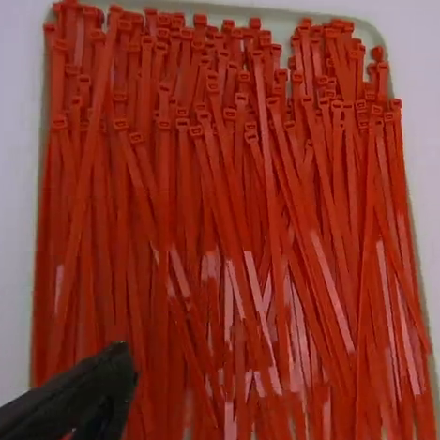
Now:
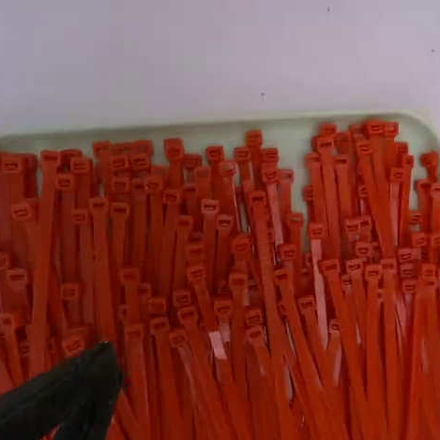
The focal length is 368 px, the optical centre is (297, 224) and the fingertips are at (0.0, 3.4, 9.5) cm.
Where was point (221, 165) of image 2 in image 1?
[233, 31]
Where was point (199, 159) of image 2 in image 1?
[217, 30]
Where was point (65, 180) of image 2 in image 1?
[124, 23]
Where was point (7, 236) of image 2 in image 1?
[80, 53]
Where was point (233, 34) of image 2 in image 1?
out of view
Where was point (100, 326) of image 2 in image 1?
[139, 119]
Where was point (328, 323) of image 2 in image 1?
[305, 140]
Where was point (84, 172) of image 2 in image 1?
[138, 21]
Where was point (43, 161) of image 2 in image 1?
[110, 11]
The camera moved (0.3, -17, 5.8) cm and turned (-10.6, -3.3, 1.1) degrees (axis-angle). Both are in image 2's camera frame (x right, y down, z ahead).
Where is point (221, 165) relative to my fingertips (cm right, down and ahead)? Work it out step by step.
Same point in image 1: (233, 31)
Lens distortion: small
Without the rotation = (233, 31) rotated by (10.6, 3.3, -1.1) degrees = (243, -63)
Shift in y = -63 - 165 = -228 px
Pixels from centre = -63 - 224 = -287 px
Depth = (focal length · move down - pixels from centre · move ahead) / shift = (368 · (-17) - (-287) · 5.8) / (-228) = (-6256 - (-1664.6)) / (-228) = -4591.4 / (-228) = 20.1 cm
Right of the camera = (x - centre x) · depth / focal length = (221 - 297) · 20.1 / 368 = -4.2 cm
Down from the camera = (y - centre y) · depth / focal length = (165 - 224) · 20.1 / 368 = -3.2 cm
From the fingertips = (right, down, depth) - fingertips = (-4.2, -3.2, 20.1) - (0.0, 3.4, 9.5) = (-4.2, -6.6, 10.6) cm
Between the fingers? no
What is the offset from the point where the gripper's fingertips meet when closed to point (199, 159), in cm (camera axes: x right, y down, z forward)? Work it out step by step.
Same point in image 1: (217, 30)
Lens distortion: small
Without the rotation = (217, 30) rotated by (10.6, 3.3, -1.1) degrees = (225, -63)
Shift in y = -63 - 159 = -222 px
Pixels from centre = -63 - 224 = -287 px
Depth = (focal length · move down - pixels from centre · move ahead) / shift = (368 · (-17) - (-287) · 5.8) / (-222) = (-6256 - (-1664.6)) / (-222) = -4591.4 / (-222) = 20.7 cm
Right of the camera = (x - centre x) · depth / focal length = (199 - 297) · 20.7 / 368 = -5.5 cm
Down from the camera = (y - centre y) · depth / focal length = (159 - 224) · 20.7 / 368 = -3.7 cm
From the fingertips = (right, down, depth) - fingertips = (-5.5, -3.7, 20.7) - (0.0, 3.4, 9.5) = (-5.5, -7.1, 11.2) cm
Between the fingers? no
